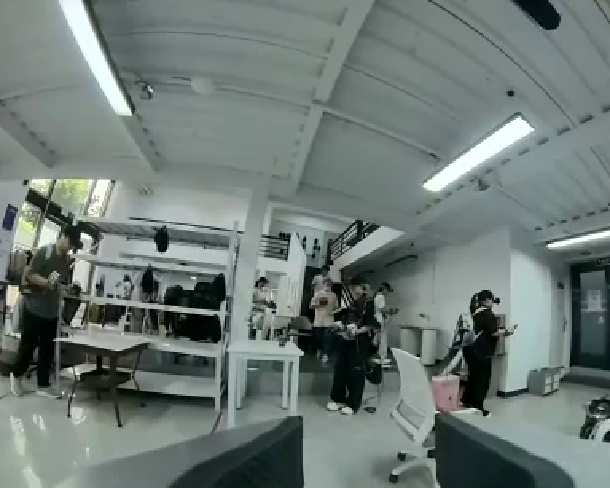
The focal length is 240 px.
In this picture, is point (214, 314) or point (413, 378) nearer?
point (413, 378)

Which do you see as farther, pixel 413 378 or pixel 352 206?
pixel 352 206

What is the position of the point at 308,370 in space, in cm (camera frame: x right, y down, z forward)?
(-2.2, 180.1, 318.6)

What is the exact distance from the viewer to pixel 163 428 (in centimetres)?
168.2

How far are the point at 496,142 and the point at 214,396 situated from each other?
3.549 meters

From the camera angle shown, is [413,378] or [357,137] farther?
[357,137]

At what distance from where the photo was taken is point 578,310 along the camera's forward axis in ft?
9.858

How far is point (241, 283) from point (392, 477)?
105.24 inches

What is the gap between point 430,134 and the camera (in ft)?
7.210

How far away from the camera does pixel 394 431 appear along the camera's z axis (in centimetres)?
169.7

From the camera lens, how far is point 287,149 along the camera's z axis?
2.936 meters

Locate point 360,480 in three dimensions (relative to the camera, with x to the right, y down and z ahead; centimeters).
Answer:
(26.3, 149.2, 104.6)

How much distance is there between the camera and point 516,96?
1.445 metres

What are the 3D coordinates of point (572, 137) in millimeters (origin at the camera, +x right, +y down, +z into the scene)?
(2349, -1214, 1384)

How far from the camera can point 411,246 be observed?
489.9cm

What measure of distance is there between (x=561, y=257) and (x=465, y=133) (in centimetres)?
432.9

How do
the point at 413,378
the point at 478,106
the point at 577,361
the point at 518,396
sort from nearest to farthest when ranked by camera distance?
1. the point at 413,378
2. the point at 478,106
3. the point at 518,396
4. the point at 577,361

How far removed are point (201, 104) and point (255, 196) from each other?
1.352m

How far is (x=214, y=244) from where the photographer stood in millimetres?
3301

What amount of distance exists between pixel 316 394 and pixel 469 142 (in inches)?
140.01

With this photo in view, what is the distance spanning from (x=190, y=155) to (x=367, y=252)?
3.799 m

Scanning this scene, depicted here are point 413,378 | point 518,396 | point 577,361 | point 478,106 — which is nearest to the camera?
point 413,378

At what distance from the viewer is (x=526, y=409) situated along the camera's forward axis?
170.6 centimetres
